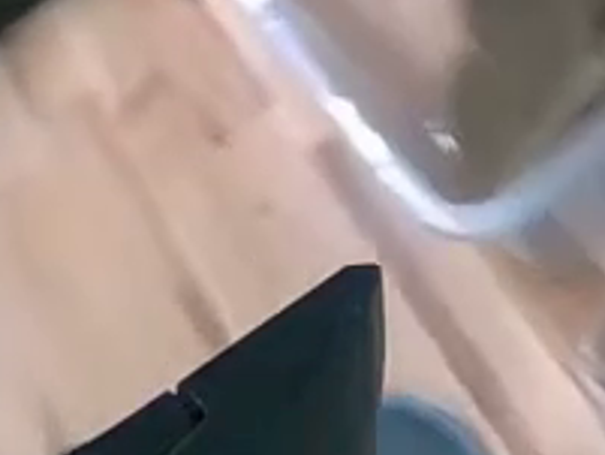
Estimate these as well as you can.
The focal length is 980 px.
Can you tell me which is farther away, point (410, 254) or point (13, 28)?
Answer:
point (13, 28)
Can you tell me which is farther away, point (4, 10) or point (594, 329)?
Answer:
point (4, 10)
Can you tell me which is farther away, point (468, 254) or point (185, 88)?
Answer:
point (185, 88)
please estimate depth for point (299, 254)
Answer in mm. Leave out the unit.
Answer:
537
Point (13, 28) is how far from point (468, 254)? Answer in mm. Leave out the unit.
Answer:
364
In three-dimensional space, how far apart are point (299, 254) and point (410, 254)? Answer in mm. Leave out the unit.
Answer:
64
